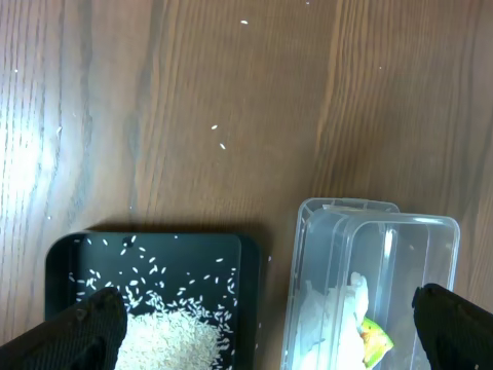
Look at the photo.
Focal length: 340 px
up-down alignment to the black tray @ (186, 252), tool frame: down by 14 centimeters
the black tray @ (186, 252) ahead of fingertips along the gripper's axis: 21 centimeters
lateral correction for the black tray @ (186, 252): left
